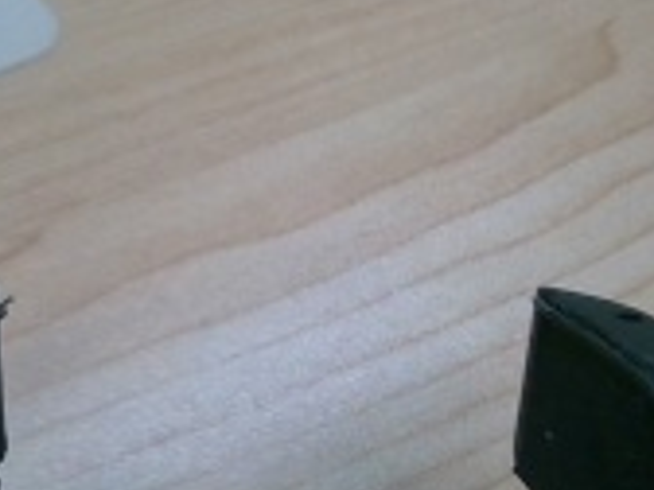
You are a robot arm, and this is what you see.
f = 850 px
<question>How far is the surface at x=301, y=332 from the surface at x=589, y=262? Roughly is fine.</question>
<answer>2 in</answer>
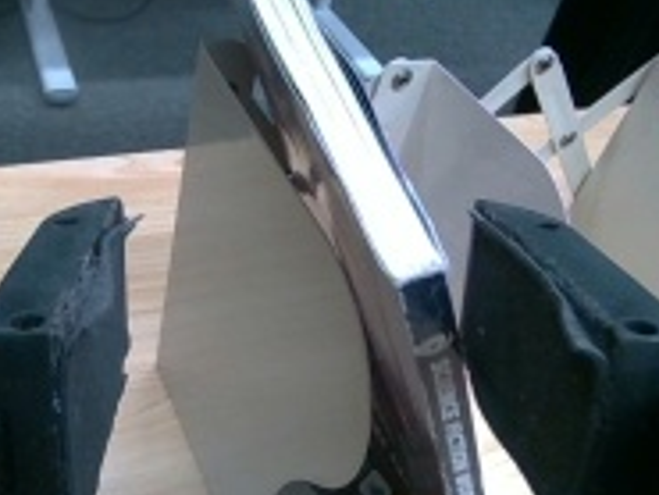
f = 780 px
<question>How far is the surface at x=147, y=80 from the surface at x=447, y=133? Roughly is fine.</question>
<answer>57 in</answer>
